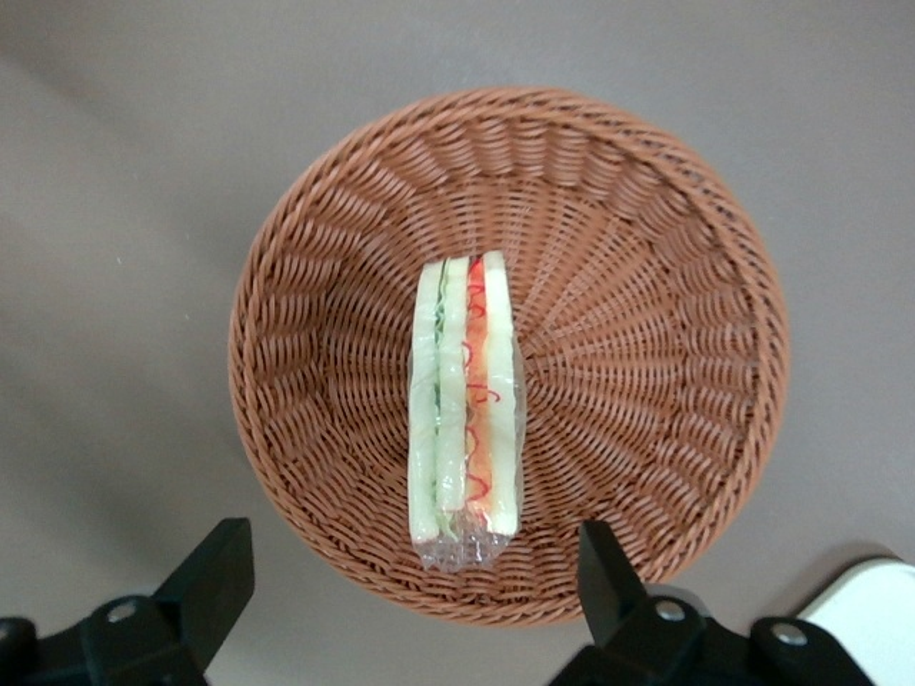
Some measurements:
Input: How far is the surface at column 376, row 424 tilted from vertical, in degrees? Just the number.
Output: 84
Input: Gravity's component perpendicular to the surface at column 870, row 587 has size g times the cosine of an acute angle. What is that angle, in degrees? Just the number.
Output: 9
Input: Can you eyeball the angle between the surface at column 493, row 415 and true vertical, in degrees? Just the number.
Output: 52
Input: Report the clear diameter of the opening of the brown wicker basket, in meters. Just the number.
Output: 0.277
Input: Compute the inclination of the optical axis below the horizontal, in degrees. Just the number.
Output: 78
